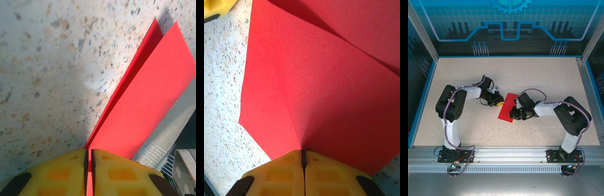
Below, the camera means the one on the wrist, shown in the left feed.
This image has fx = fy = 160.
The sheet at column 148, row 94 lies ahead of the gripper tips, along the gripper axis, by 1.6 in.
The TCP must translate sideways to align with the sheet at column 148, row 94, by 1.7 in to the right.
